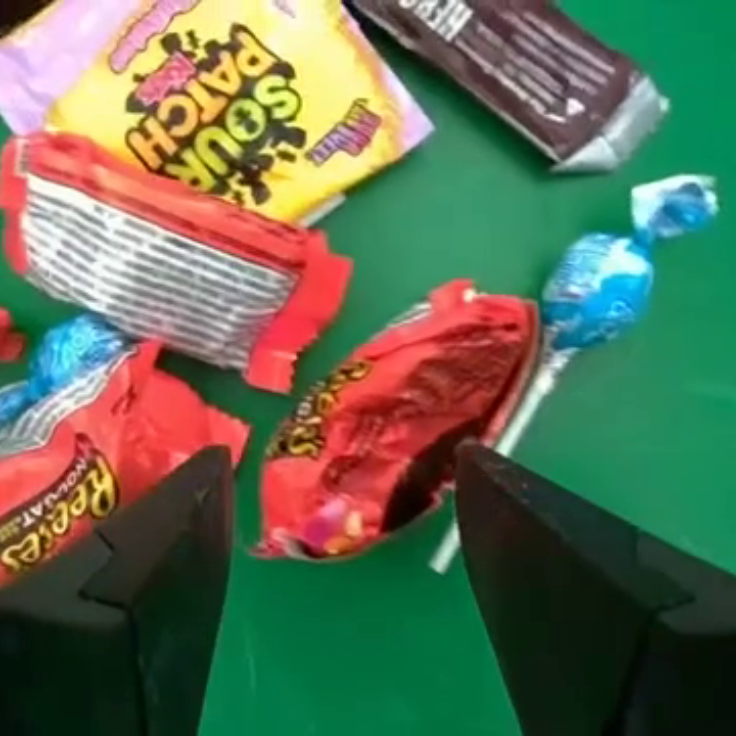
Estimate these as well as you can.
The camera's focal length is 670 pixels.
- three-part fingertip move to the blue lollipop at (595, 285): 50 mm right, 25 mm up, 31 mm forward.
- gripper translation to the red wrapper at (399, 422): 8 mm right, 8 mm up, 5 mm forward.
